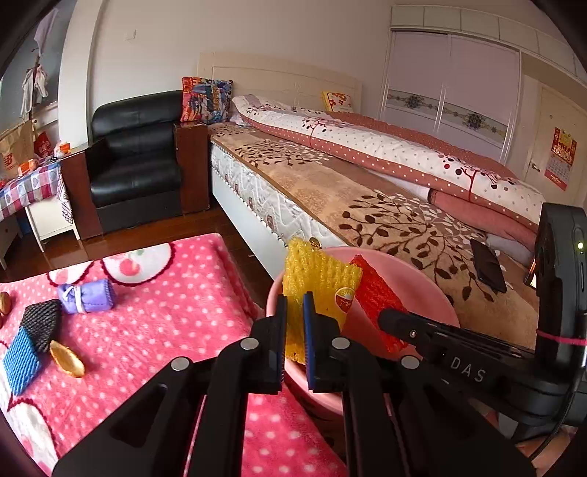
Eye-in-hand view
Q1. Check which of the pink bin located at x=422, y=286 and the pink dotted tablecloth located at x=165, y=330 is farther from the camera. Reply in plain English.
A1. When the pink bin located at x=422, y=286 and the pink dotted tablecloth located at x=165, y=330 are compared by camera distance, the farther is the pink bin.

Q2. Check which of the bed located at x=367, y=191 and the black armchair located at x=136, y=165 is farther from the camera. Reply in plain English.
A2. When the bed located at x=367, y=191 and the black armchair located at x=136, y=165 are compared by camera distance, the farther is the black armchair.

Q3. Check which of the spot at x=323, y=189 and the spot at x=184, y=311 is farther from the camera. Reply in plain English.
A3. When the spot at x=323, y=189 and the spot at x=184, y=311 are compared by camera distance, the farther is the spot at x=323, y=189.

